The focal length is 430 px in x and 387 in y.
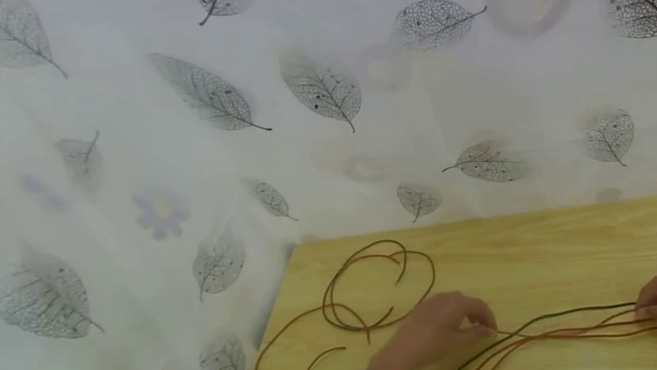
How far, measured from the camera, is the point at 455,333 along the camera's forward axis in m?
0.525

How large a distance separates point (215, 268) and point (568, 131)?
0.592 metres

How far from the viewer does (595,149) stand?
0.581 metres

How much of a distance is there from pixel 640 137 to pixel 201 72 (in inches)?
24.80

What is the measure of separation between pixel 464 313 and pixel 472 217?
0.877 feet

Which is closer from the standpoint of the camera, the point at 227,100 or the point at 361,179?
the point at 227,100

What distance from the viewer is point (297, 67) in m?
0.576

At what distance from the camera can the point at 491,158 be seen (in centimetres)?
63.5

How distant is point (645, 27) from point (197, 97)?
59.3 cm

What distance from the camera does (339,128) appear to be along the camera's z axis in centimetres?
63.9

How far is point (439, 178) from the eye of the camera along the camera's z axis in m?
0.688

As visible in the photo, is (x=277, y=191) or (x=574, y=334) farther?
(x=277, y=191)

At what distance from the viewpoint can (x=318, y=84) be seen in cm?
58.9

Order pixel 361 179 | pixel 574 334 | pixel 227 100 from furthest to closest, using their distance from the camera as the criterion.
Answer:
pixel 361 179 > pixel 227 100 > pixel 574 334

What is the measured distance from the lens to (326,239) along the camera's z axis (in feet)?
2.828

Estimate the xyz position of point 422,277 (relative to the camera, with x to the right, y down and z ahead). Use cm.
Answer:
(15.5, 17.2, 71.1)

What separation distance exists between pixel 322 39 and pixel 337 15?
0.132 feet

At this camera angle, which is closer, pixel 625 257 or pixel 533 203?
pixel 625 257

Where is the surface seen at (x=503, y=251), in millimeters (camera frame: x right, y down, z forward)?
(288, 126, 678)

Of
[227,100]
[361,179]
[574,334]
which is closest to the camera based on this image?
[574,334]

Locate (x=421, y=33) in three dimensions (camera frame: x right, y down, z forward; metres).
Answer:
(0.111, -0.206, 0.502)

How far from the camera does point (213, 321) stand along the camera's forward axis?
0.689 metres

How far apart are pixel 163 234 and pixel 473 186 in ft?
1.523
